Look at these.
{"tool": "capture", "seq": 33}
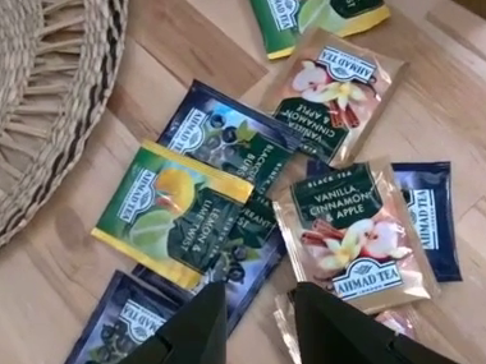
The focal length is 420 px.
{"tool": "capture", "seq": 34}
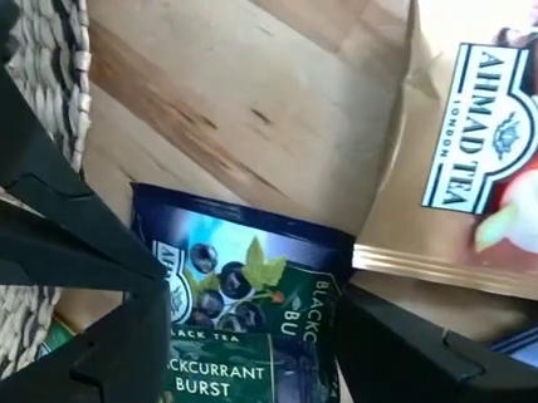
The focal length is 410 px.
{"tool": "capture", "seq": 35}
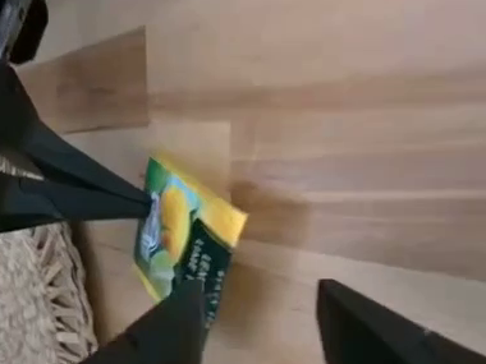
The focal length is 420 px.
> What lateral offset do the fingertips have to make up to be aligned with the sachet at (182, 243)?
Left by 3 centimetres
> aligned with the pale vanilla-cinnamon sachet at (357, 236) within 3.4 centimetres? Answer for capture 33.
No
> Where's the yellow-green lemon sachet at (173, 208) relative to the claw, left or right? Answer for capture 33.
Left
